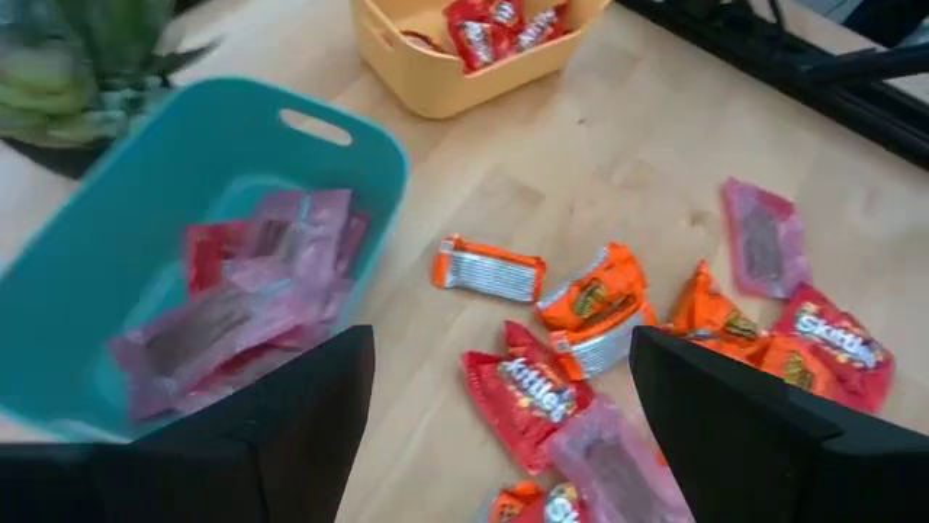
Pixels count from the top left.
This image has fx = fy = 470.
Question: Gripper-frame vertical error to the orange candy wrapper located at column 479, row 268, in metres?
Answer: Go 0.056 metres down.

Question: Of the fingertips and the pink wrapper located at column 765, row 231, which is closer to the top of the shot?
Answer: The pink wrapper located at column 765, row 231 is closer to the top edge than the fingertips.

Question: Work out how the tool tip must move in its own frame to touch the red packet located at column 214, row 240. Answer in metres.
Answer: Go 0.175 metres left, 0.032 metres down and 0.192 metres forward.

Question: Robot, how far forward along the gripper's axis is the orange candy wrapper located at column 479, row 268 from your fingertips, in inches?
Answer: Approximately 8.1 inches.

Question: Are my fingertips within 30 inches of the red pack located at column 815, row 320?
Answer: yep

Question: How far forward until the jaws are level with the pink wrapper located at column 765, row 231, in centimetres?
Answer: 28.5 centimetres ahead.

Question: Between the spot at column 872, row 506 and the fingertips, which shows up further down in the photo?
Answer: The spot at column 872, row 506 is further down in the photo.

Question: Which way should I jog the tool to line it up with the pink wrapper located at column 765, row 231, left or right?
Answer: The pink wrapper located at column 765, row 231? right.

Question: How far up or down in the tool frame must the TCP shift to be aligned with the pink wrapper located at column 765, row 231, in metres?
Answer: It's 0.052 metres down.

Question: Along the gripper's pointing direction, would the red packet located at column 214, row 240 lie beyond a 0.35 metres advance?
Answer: nope

